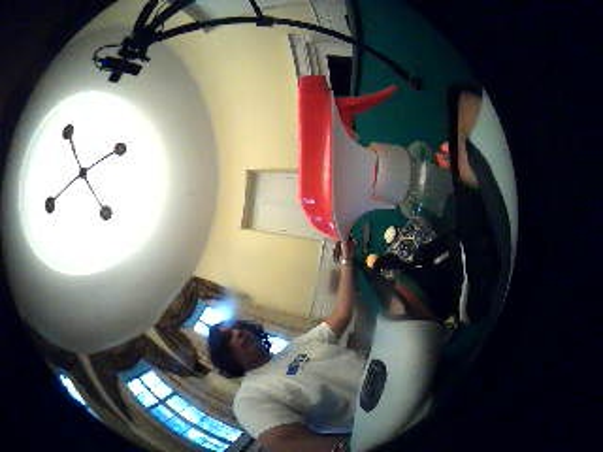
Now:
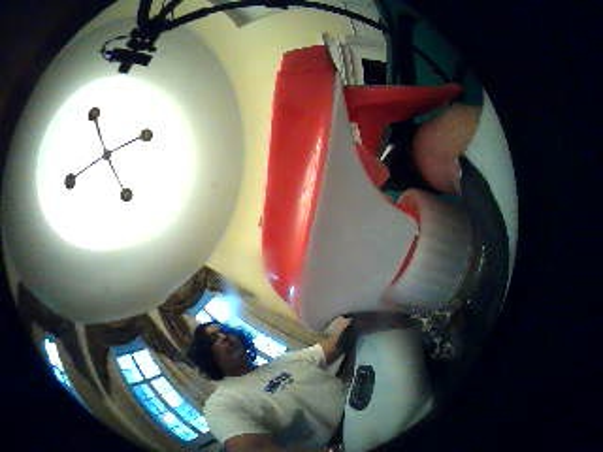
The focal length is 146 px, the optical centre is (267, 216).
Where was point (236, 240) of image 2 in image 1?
[220, 244]
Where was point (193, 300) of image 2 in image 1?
[187, 312]
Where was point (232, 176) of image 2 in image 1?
[208, 181]
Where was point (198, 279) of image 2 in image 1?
[189, 290]
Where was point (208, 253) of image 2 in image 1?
[194, 262]
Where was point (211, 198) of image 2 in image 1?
[190, 206]
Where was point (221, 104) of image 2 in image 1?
[190, 110]
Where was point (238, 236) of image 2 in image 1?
[222, 240]
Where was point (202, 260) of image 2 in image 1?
[189, 271]
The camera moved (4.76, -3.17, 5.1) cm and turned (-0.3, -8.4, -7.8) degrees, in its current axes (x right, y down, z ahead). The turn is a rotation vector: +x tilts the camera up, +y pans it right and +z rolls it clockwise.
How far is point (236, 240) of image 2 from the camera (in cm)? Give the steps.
In image 1: (220, 244)
Lens distortion: small
Without the rotation = (220, 244) rotated by (0.3, 8.4, 7.8) degrees = (240, 237)
Parallax in x = 240 − 236 = 4 px, too small to triangulate
Depth ≈ 348.5 cm
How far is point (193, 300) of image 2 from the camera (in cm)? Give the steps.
In image 1: (187, 312)
Lens distortion: too large to triangulate
Depth ≈ 245.5 cm
